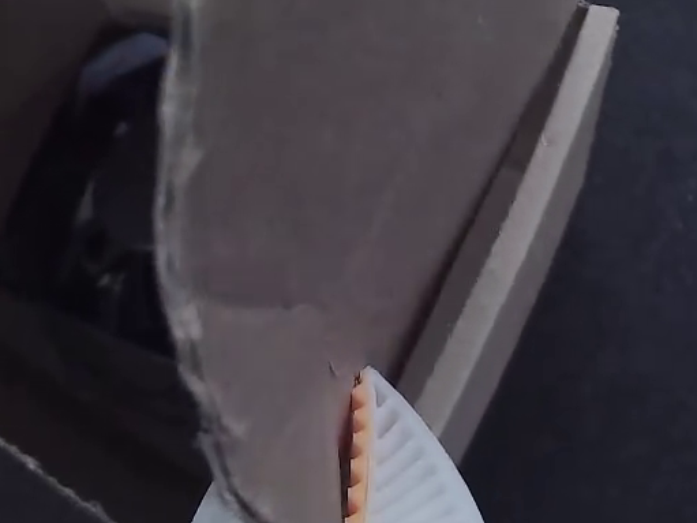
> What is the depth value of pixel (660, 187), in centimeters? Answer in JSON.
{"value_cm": 21.1}
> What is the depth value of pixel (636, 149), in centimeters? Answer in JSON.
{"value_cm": 21.6}
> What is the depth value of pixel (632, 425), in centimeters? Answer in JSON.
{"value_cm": 19.1}
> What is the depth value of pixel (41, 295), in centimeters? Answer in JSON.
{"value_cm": 22.7}
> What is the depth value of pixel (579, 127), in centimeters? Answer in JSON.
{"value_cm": 14.0}
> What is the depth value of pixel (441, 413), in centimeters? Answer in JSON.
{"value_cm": 13.2}
